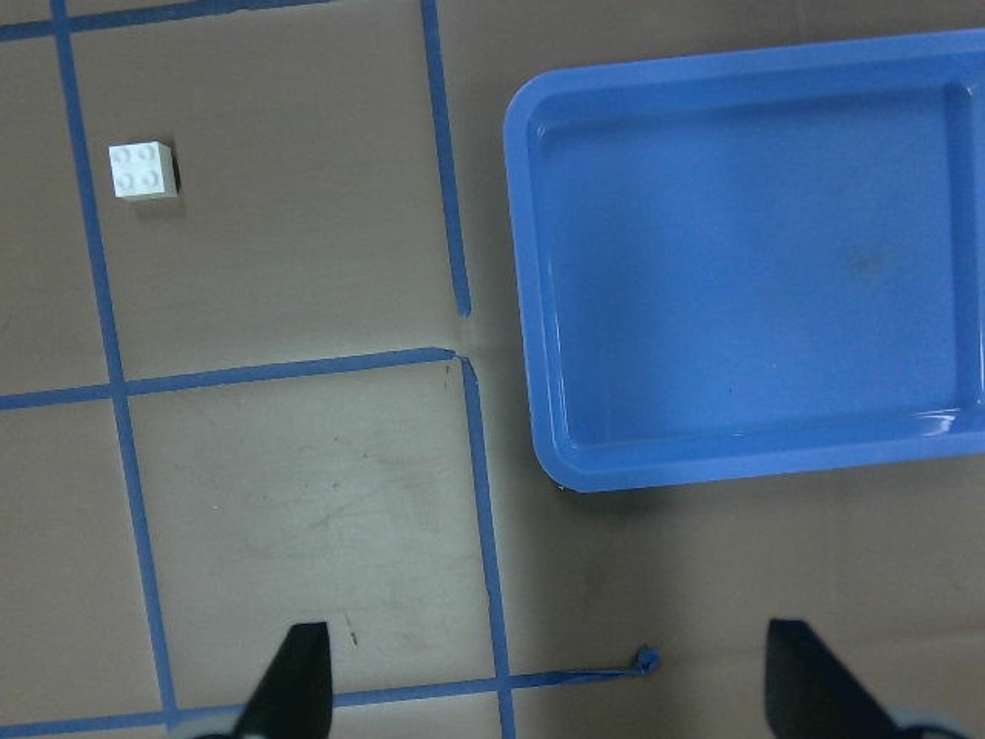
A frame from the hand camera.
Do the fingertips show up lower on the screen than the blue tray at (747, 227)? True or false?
True
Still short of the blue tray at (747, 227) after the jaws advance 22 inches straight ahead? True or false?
False
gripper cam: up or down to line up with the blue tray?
Up
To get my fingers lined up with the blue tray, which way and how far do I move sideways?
Right: 6 inches
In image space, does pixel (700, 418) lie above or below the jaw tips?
Above
